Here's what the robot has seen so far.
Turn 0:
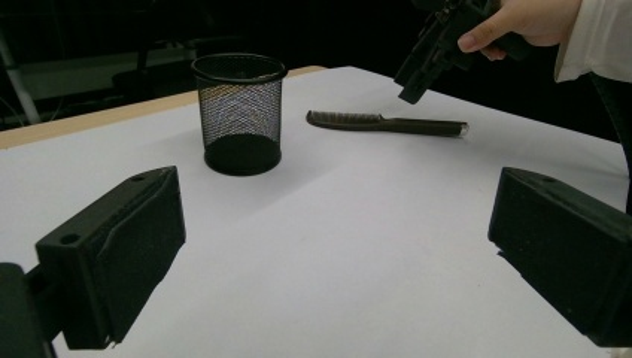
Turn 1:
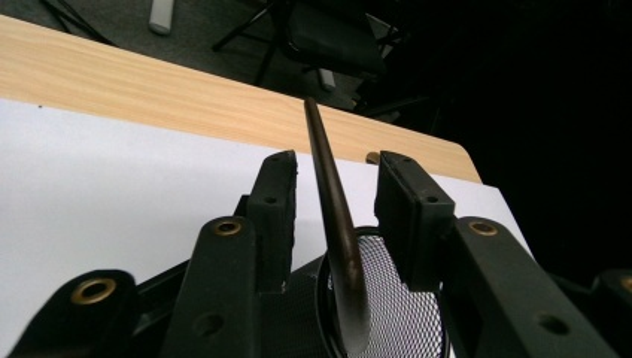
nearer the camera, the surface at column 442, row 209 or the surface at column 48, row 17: surface at column 442, row 209
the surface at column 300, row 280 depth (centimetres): 18.2
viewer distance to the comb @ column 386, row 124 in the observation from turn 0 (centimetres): 43.6
